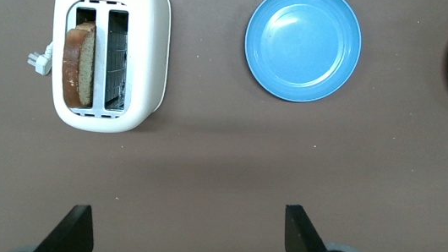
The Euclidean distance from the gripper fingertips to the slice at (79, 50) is 27.4 centimetres.
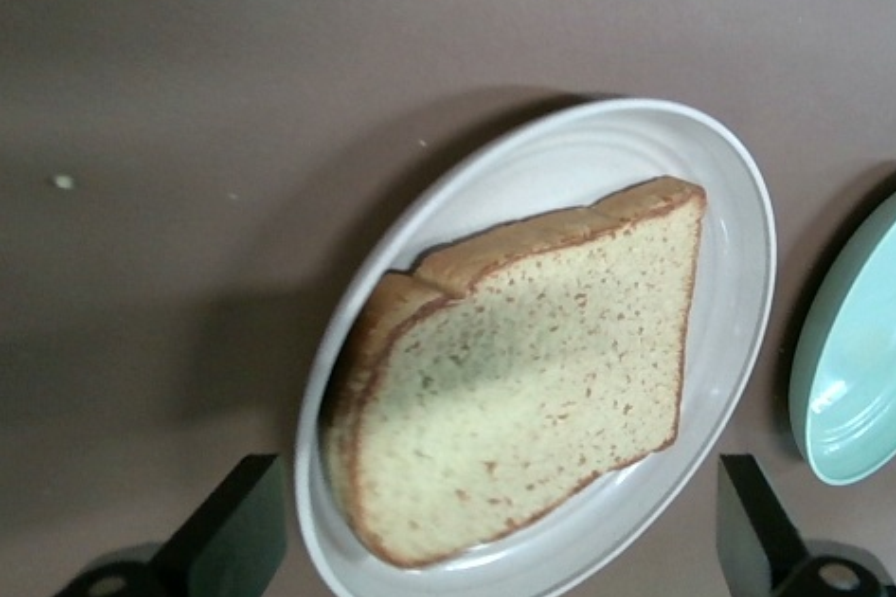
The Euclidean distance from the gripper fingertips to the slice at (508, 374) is 6.6 centimetres.
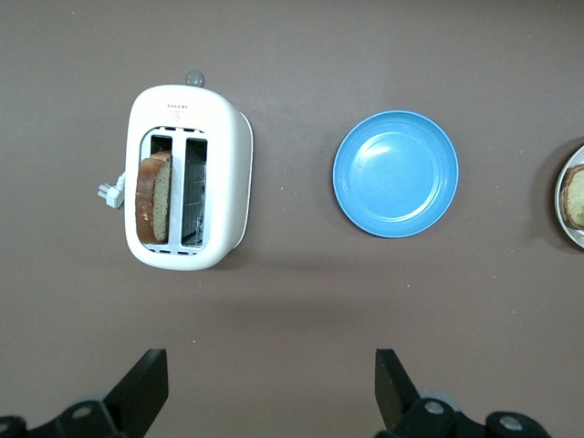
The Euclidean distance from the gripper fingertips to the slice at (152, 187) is 26.8 centimetres.
